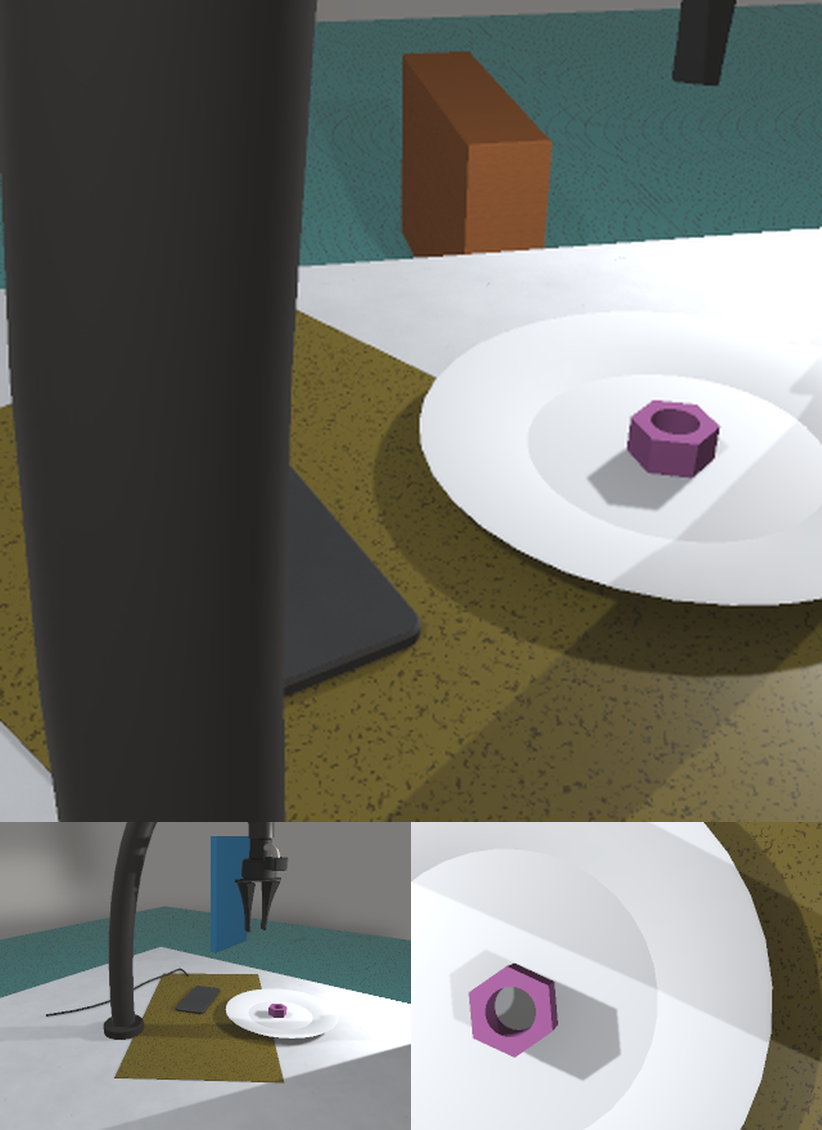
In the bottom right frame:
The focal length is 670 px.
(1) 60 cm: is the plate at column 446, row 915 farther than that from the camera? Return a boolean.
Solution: false
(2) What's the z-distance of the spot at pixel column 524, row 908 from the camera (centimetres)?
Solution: 34.4 cm
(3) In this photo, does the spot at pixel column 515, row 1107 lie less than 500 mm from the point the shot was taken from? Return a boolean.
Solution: true
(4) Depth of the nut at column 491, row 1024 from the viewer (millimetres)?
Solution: 336 mm
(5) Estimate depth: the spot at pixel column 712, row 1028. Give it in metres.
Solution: 0.338 m
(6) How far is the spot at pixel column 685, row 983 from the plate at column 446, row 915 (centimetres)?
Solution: 12.6 cm
